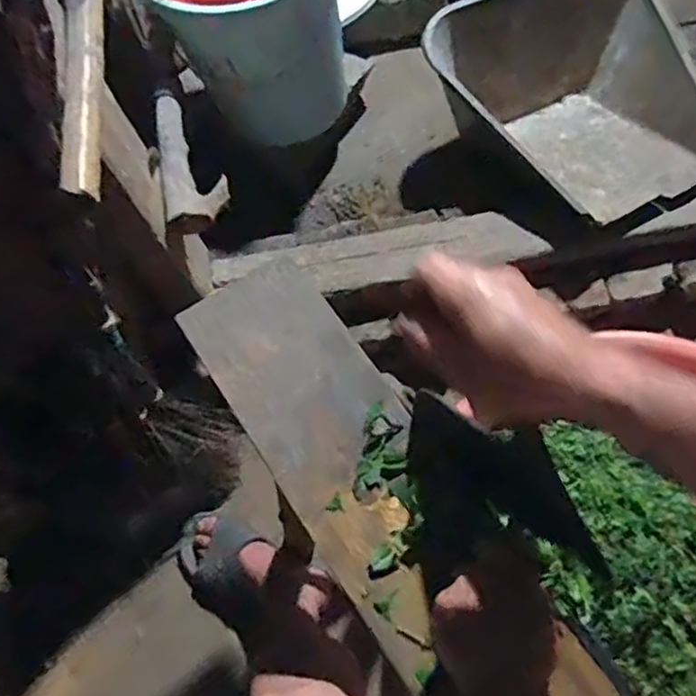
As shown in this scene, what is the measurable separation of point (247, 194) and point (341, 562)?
2.535ft

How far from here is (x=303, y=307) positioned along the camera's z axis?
0.693 metres

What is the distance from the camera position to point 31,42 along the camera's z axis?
1.909 feet

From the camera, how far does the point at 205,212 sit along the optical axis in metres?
0.894

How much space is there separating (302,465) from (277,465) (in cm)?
2.3

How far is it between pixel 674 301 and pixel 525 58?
59.8cm

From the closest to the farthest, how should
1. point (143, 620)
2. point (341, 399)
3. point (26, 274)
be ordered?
point (341, 399) → point (26, 274) → point (143, 620)

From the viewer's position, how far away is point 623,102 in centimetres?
126.0

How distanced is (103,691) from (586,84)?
1.362 metres

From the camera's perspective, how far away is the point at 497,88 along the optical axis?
1.323 metres

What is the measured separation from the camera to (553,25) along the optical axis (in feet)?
4.125

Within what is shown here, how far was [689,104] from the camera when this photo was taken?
1.185 meters

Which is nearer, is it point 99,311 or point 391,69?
point 99,311

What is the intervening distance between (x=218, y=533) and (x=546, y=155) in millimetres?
862

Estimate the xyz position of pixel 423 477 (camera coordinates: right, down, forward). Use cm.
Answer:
(7.2, 11.9, 60.5)

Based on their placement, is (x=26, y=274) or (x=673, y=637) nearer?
(x=26, y=274)

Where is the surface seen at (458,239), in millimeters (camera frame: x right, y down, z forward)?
(182, -177, 1044)

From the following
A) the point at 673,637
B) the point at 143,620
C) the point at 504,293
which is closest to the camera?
the point at 504,293

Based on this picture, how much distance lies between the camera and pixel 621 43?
48.05 inches

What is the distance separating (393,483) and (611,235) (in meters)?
0.652

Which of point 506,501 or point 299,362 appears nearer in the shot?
point 506,501

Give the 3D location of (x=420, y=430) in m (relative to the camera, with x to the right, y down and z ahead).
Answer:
(0.071, 0.078, 0.619)

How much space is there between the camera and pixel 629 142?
116.2 centimetres
